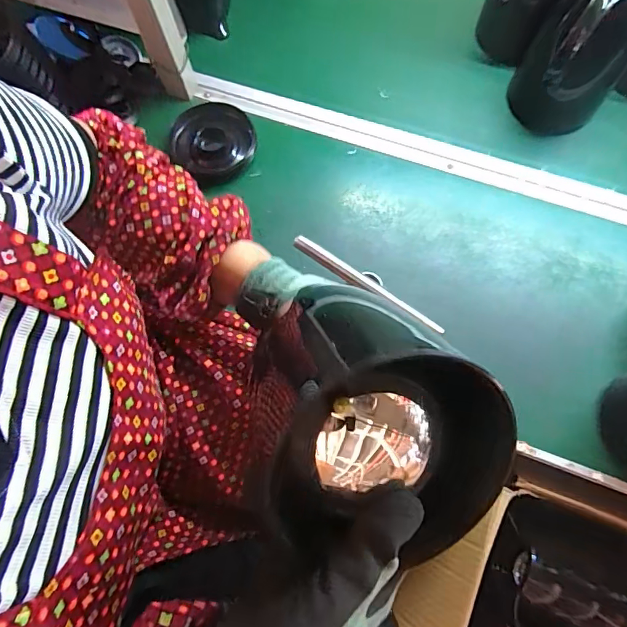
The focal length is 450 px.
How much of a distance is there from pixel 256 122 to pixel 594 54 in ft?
1.537

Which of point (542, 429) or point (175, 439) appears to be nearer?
point (175, 439)

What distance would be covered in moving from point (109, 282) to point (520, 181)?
0.558 meters

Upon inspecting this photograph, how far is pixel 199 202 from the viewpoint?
40.5 centimetres

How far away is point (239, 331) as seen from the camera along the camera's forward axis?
508mm

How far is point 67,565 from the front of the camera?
251mm

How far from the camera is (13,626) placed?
0.225m

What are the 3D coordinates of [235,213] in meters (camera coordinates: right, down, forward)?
(-0.068, -0.089, 0.399)

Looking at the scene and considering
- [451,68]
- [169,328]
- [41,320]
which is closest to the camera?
[41,320]

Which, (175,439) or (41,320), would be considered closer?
(41,320)

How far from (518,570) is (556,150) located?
22.20 inches

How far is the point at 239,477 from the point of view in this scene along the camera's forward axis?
0.445 metres

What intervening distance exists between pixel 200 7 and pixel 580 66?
1.838ft

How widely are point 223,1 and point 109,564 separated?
73.5 cm

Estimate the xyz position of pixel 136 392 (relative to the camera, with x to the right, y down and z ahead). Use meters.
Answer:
(-0.121, 0.054, 0.313)

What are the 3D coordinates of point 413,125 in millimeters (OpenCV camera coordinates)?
(145, -274, 651)

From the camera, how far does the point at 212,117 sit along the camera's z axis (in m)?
0.651

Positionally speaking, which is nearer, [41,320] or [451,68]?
[41,320]

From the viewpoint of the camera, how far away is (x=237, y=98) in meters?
0.681

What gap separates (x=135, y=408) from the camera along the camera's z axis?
31.1cm

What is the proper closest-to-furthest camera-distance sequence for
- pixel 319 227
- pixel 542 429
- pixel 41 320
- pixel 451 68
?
pixel 41 320 < pixel 542 429 < pixel 319 227 < pixel 451 68

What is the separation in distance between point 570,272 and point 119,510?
0.567 m

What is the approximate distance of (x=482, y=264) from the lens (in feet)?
1.936
